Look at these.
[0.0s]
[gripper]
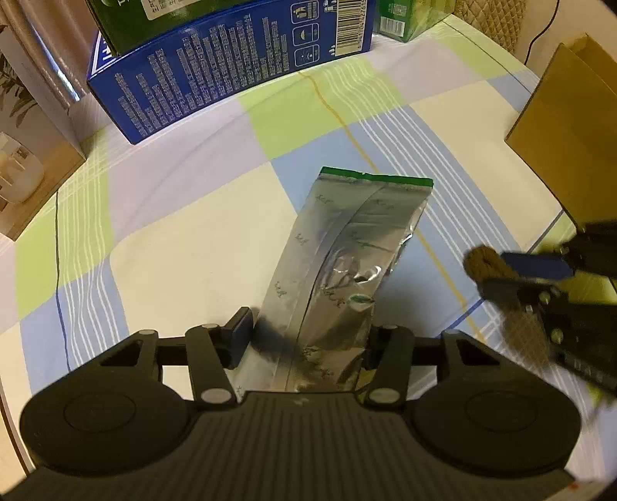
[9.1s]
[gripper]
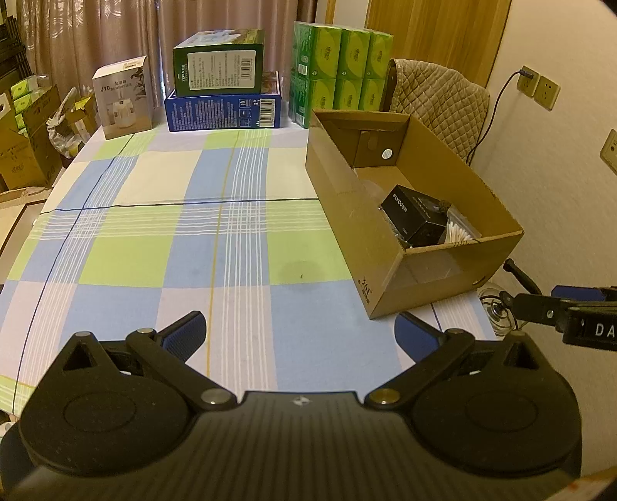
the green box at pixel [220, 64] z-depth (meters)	0.512
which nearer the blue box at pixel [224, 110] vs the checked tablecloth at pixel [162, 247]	checked tablecloth
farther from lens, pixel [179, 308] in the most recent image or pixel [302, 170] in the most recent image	pixel [302, 170] in the most recent image
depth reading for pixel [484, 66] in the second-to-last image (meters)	0.264
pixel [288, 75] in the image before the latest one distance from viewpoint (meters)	0.244
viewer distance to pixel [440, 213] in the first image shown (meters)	0.187
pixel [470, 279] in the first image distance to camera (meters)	0.168
